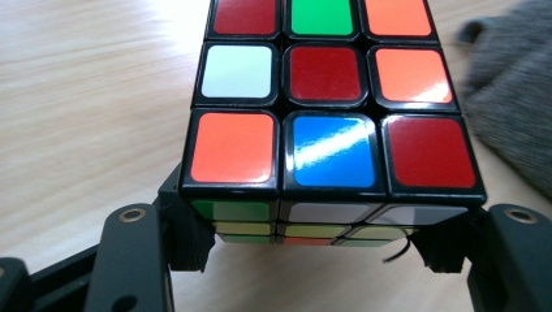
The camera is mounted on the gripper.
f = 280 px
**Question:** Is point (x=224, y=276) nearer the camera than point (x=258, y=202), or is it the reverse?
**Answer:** point (x=258, y=202)

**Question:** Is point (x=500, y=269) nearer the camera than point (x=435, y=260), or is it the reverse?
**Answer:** point (x=500, y=269)

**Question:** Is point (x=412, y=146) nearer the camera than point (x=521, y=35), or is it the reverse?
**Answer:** point (x=412, y=146)

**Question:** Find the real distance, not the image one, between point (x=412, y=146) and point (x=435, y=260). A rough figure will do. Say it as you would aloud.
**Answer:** thirty-seven millimetres

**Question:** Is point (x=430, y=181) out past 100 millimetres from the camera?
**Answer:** no

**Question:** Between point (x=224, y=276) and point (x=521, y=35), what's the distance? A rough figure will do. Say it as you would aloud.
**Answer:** one hundred ninety-one millimetres

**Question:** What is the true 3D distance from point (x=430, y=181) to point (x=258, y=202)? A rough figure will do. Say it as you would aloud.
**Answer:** thirty-seven millimetres

